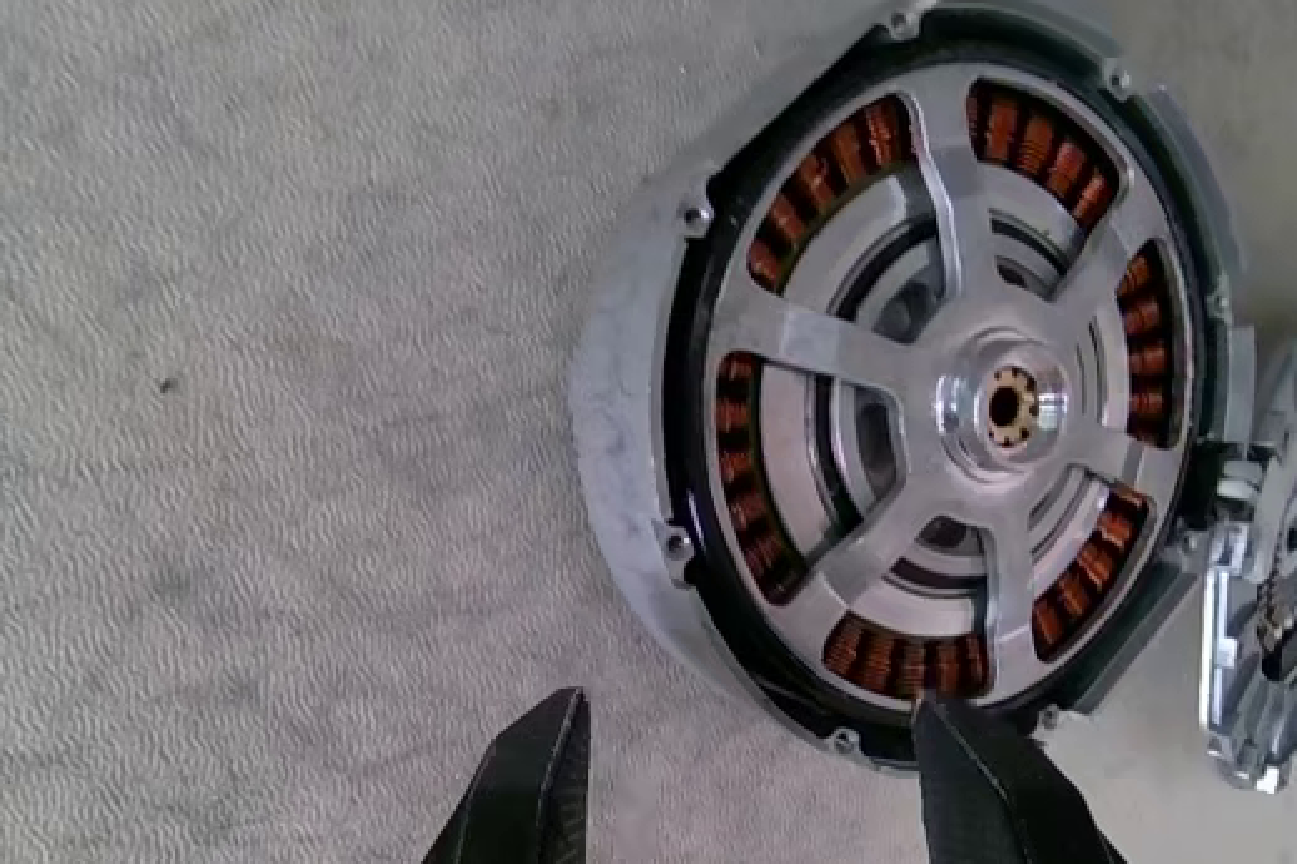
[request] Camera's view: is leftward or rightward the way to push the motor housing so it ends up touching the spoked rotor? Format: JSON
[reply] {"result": "rightward"}
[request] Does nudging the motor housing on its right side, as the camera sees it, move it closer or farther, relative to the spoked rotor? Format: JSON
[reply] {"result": "farther"}
